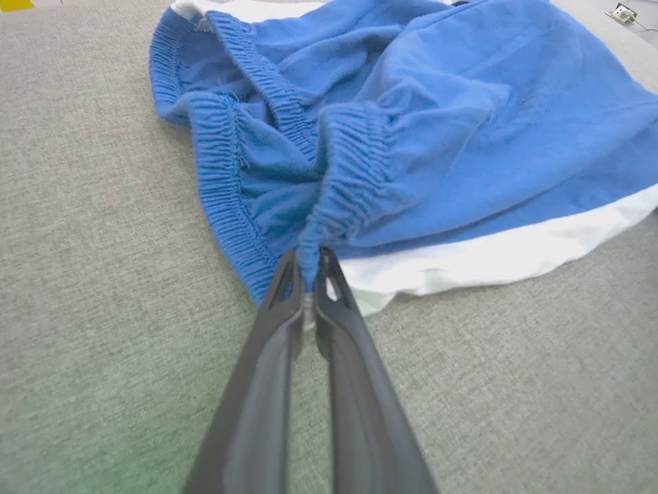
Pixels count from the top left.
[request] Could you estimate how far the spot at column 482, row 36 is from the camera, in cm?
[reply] Approximately 18.3 cm.
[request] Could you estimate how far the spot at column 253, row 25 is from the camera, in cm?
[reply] Approximately 15.9 cm.
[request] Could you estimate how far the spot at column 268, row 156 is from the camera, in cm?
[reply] Approximately 13.4 cm.
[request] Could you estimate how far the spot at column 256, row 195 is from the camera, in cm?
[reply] Approximately 13.5 cm.
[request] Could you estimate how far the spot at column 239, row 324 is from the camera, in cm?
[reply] Approximately 11.7 cm.
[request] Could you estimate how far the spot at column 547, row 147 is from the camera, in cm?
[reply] Approximately 17.5 cm.
